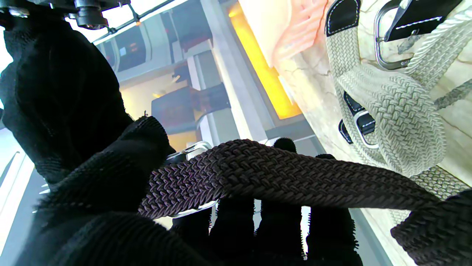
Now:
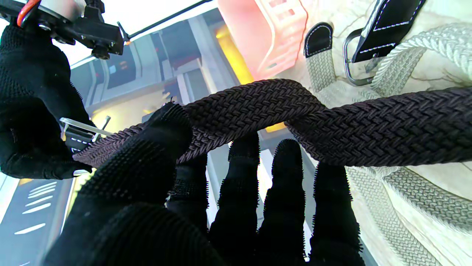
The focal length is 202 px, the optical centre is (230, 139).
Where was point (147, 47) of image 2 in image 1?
[157, 28]
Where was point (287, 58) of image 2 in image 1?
[304, 37]
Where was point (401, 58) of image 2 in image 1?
[449, 35]
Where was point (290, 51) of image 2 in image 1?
[309, 29]
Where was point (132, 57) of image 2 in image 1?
[142, 39]
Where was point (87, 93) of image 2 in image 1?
hidden
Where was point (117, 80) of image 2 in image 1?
[127, 62]
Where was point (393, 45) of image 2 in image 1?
[439, 19]
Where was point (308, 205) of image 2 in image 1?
hidden
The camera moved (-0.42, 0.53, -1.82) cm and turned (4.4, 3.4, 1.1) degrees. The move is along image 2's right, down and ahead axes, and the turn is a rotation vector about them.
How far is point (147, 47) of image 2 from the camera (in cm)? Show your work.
In image 1: (157, 28)
Lens distortion: small
Without the rotation = (157, 28) rotated by (-4.4, -3.4, -1.1) degrees = (144, 47)
Parallax in x = 144 - 147 = -3 px, too small to triangulate
Estimated depth: about 93.5 cm
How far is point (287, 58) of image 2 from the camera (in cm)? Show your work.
In image 1: (304, 37)
Lens distortion: small
Without the rotation = (304, 37) rotated by (-4.4, -3.4, -1.1) degrees = (287, 56)
Parallax in y = 56 - 58 = -2 px, too small to triangulate
Estimated depth: about 33.4 cm
